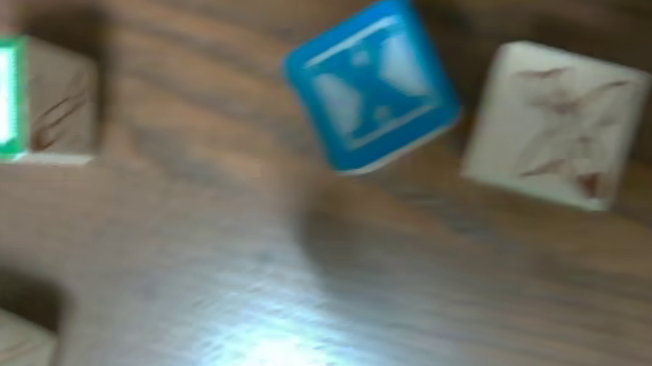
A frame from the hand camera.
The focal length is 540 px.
> What's the camera depth reading for the blue-faced cube at column 368, row 82?
Approximately 4.7 in.
> Hey, how wide's the blue-faced cube at column 368, row 82?
Approximately 1.2 in.
